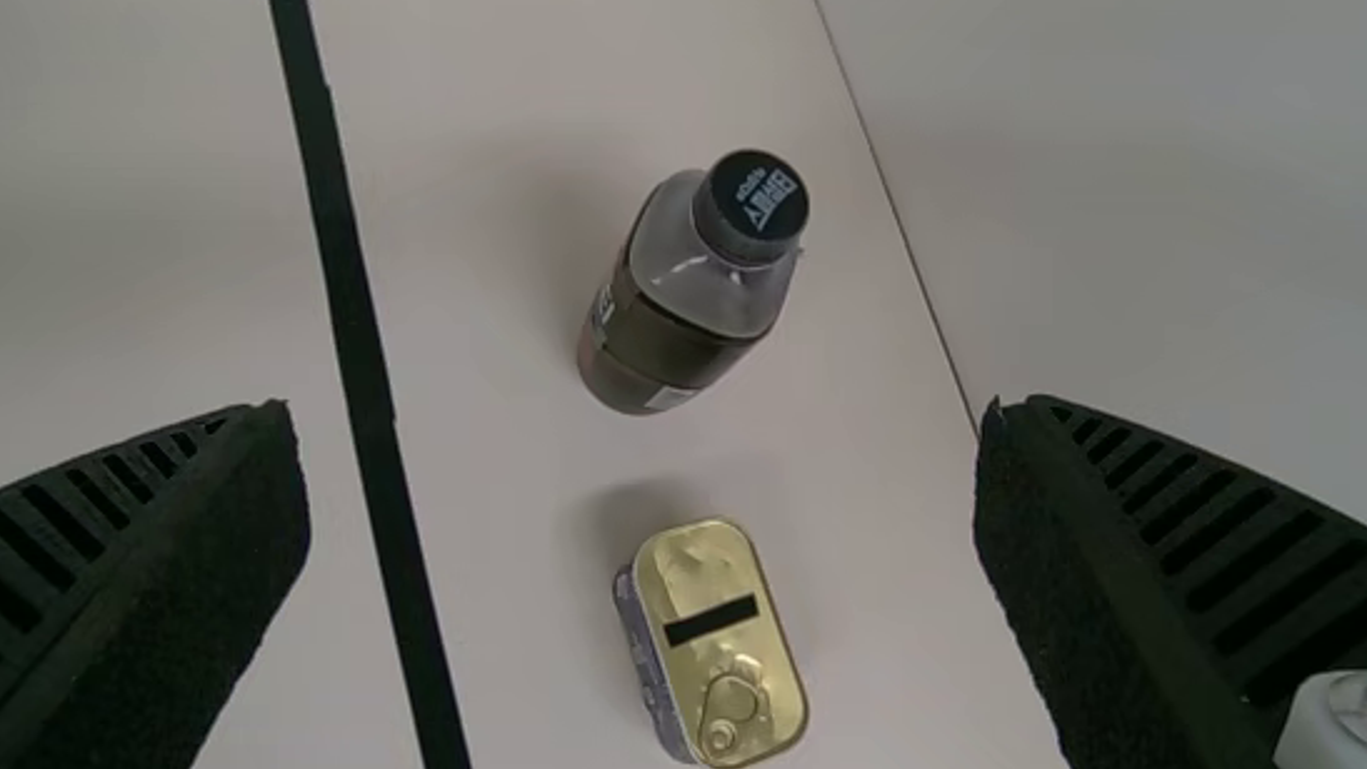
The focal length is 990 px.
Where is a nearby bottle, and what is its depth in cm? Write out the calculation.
Pixel: (661, 333)
Endpoints: (623, 247), (775, 322)
Size in the image = √((775 − 623)² + (322 − 247)²) = 169 px
Actual size ≈ 6.6 cm
Depth = focal length × actual size / size in the image = 990 × 6.6 / 169 = 38.7 cm
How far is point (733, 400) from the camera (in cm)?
50.7
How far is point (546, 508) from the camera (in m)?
0.453
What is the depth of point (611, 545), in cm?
45.7
